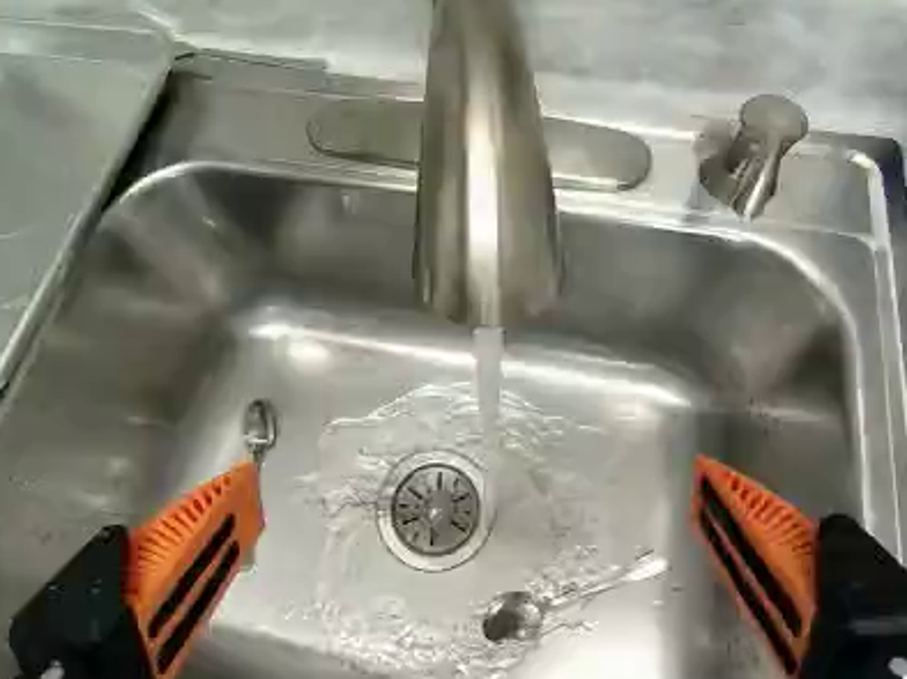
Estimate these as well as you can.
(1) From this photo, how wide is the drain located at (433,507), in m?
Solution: 0.104 m
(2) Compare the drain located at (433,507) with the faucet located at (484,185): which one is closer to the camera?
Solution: The faucet
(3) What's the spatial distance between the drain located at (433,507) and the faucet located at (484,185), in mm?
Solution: 406 mm
